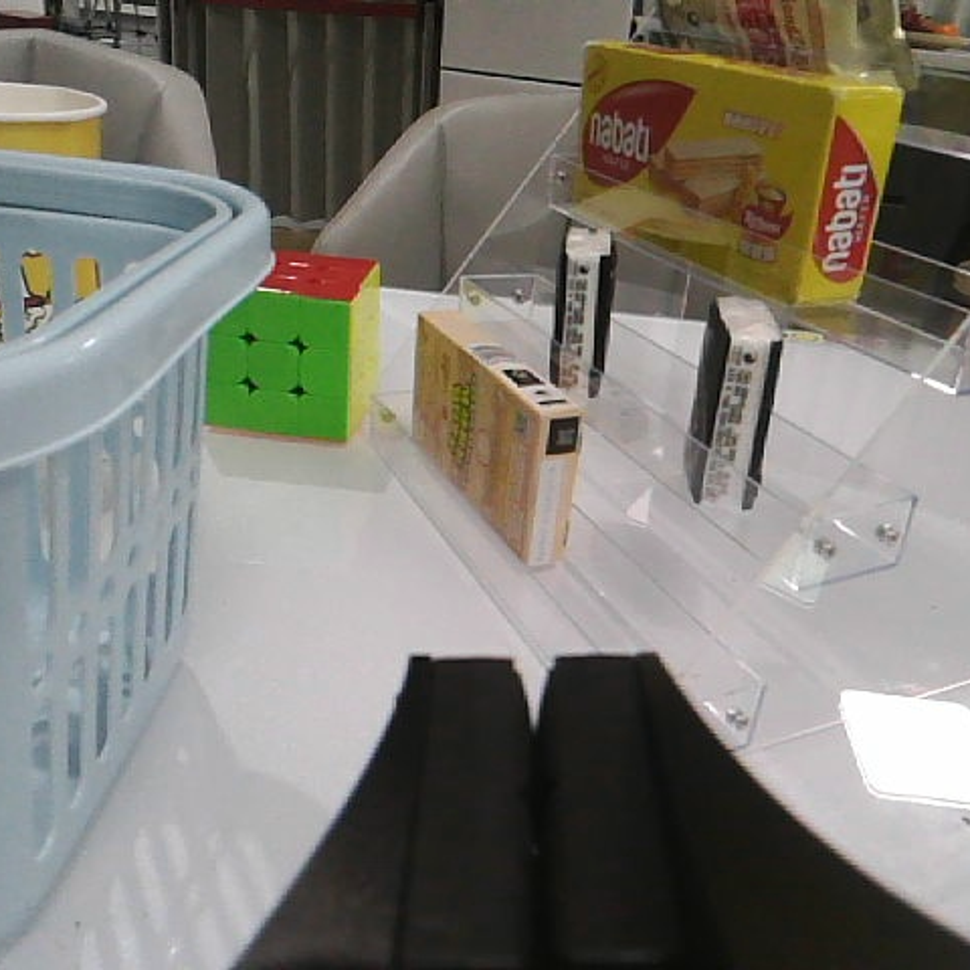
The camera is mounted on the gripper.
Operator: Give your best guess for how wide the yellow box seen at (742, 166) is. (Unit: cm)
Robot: 9.1cm
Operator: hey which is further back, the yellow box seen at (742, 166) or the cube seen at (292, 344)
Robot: the cube
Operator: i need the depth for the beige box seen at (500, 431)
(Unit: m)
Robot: 0.490m
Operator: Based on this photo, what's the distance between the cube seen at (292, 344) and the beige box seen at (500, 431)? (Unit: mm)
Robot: 155mm
